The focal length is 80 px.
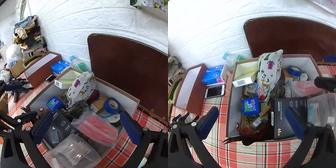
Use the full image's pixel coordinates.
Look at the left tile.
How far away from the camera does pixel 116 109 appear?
0.230 m

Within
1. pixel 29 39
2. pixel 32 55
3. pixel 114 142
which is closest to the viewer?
pixel 114 142

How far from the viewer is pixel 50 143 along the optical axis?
163mm

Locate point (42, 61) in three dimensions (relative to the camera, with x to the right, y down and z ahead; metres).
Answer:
(-0.339, -0.181, 0.571)

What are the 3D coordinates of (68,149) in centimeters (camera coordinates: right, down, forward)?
(-4.0, 15.9, 14.6)

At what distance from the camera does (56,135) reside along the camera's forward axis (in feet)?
0.566

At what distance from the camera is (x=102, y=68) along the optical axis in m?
0.309

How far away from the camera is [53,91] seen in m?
0.327

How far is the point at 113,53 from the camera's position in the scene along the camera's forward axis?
9.05 inches

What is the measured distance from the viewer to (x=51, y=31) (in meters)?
0.410

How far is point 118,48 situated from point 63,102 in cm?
30.2

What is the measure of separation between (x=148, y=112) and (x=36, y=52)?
85.3 centimetres

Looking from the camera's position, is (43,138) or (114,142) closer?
(114,142)

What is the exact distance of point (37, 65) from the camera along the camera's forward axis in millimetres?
557

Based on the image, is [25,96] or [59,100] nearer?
[59,100]

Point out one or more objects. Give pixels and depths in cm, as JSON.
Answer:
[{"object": "tape roll", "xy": [111, 105], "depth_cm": 24.5}]

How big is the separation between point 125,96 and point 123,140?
16.1cm

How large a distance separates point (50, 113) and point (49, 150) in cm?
14.8
